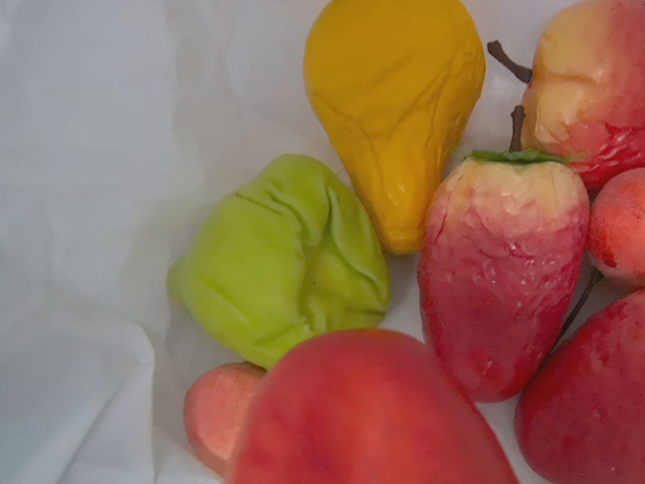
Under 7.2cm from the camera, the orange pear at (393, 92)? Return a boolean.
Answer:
False
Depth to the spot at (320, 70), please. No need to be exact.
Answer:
~18cm
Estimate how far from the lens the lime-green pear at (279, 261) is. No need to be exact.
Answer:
~15cm
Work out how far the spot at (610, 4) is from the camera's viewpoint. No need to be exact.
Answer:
~18cm
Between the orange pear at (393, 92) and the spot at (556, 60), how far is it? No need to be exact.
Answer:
~6cm
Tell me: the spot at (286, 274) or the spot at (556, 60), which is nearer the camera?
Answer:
The spot at (286, 274)
